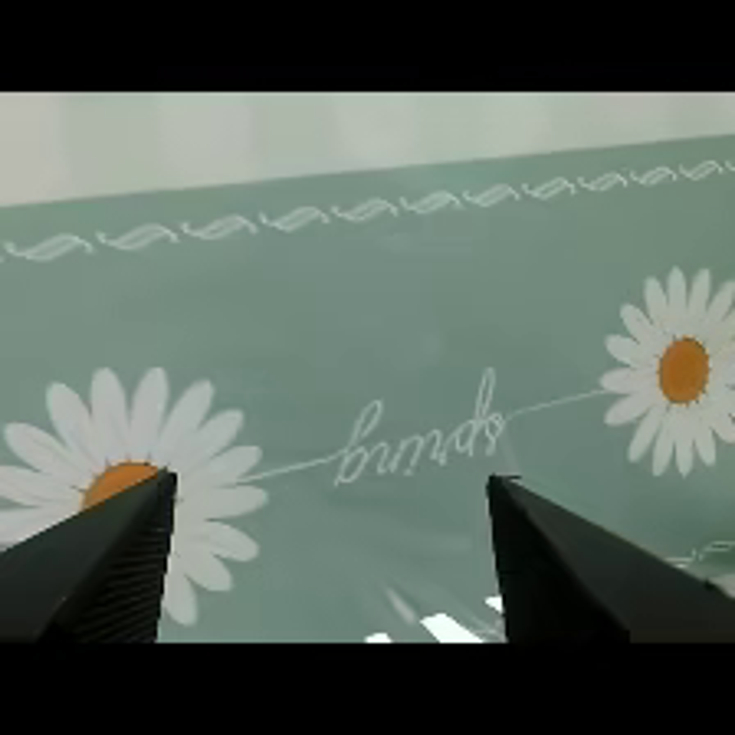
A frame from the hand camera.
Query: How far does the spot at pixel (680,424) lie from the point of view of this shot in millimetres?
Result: around 461 millimetres
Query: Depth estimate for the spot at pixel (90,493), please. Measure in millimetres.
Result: around 328 millimetres
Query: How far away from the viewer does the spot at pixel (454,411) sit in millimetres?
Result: around 398 millimetres
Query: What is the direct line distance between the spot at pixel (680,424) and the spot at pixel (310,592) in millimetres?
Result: around 243 millimetres
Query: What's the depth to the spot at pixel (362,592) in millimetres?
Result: around 382 millimetres
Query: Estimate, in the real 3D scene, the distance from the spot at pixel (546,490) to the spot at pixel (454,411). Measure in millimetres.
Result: around 73 millimetres
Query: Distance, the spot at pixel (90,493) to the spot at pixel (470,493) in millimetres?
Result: around 187 millimetres
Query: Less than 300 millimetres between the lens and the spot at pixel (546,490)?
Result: no
